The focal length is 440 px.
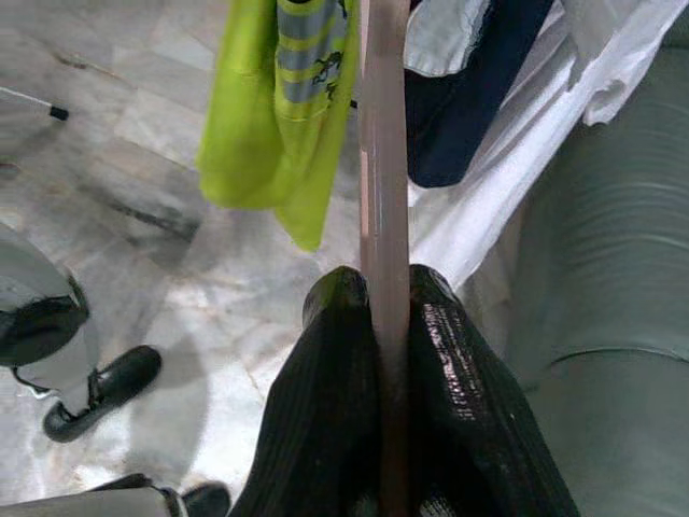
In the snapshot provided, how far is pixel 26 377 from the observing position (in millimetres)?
434

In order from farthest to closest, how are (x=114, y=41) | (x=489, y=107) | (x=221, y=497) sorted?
(x=114, y=41)
(x=221, y=497)
(x=489, y=107)

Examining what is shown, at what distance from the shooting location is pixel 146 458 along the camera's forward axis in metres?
0.656

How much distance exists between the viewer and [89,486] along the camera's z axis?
2.072 ft

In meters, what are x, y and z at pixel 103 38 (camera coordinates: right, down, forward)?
(-0.547, -0.496, 1.001)

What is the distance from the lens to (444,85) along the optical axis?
38.3 cm

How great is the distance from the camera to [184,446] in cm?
67.1

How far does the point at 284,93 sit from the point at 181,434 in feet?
1.977

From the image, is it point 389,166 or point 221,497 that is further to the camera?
point 221,497

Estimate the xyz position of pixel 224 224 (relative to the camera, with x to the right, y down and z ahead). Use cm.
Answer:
(-22.9, -5.7, 84.8)

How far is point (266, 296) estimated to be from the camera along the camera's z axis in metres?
0.800

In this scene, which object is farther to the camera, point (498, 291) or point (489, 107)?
point (498, 291)

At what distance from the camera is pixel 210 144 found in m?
0.297

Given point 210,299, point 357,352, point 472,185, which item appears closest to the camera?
point 357,352

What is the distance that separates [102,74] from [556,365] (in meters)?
1.041

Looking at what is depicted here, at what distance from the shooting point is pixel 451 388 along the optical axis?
0.197ft

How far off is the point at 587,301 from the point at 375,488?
0.557 metres

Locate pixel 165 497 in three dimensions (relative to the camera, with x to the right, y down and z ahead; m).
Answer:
(-0.180, 0.246, 0.442)

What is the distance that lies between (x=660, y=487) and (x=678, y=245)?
0.279 m

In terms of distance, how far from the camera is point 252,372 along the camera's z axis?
2.419 feet

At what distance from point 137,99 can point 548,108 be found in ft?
2.834

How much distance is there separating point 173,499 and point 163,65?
0.908 meters

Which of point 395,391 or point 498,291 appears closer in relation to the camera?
point 395,391
